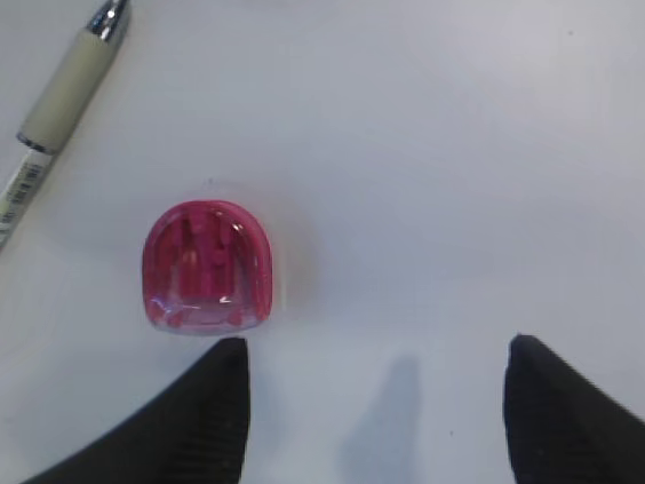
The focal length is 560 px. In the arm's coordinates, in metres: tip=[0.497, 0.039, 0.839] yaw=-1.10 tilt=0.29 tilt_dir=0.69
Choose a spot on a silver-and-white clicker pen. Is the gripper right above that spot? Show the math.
Silver-and-white clicker pen: pixel (54, 116)
Going straight down, the gripper lands at: (387, 308)
Gap right in the picture: about -0.102 m
Gap up in the picture: about 0.061 m
Picture right, in the arm's axes = (cos(yaw), sin(yaw)) = (cos(-1.10), sin(-1.10)) = (0.454, -0.891)
Picture up, in the arm's axes = (-sin(yaw), cos(yaw)) = (0.891, 0.454)
Move = gap right * picture right + gap up * picture up = -0.102 * (0.454, -0.891) + 0.061 * (0.891, 0.454) = (0.008, 0.119) m
Goal = tip + move = (0.497, 0.039) + (0.008, 0.119) = (0.505, 0.158) m
Distance to move = sqrt(0.008^2 + 0.119^2) = 0.119 m
Lined up (within 0.02 m)? 0.119 >= 0.02, so no
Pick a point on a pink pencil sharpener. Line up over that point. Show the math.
Pink pencil sharpener: pixel (207, 258)
Going straight down, the gripper lands at: (387, 308)
Gap right in the picture: about -0.054 m
Gap up in the picture: about 0.018 m
Picture right, in the arm's axes = (cos(yaw), sin(yaw)) = (cos(-1.10), sin(-1.10)) = (0.454, -0.891)
Picture up, in the arm's axes = (-sin(yaw), cos(yaw)) = (0.891, 0.454)
Move = gap right * picture right + gap up * picture up = -0.054 * (0.454, -0.891) + 0.018 * (0.891, 0.454) = (-0.008, 0.056) m
Goal = tip + move = (0.497, 0.039) + (-0.008, 0.056) = (0.489, 0.095) m
Distance to move = sqrt((-0.008)^2 + 0.056^2) = 0.057 m
Lined up already (within 0.02 m)? 0.057 >= 0.02, so no
